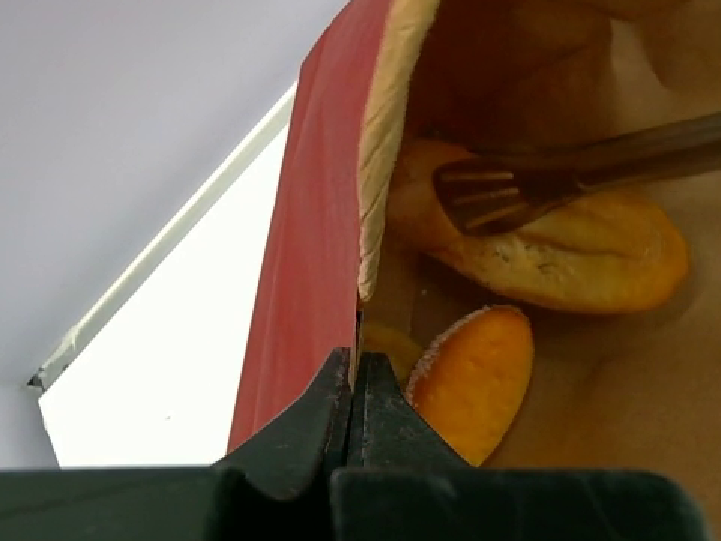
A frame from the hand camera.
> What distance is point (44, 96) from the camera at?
Around 449 millimeters.
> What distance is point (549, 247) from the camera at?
Around 282 millimeters.
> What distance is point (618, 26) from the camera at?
Around 283 millimeters.
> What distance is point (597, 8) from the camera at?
Around 273 millimeters.
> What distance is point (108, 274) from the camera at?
Around 598 millimeters.
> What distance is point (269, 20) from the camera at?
Around 510 millimeters.
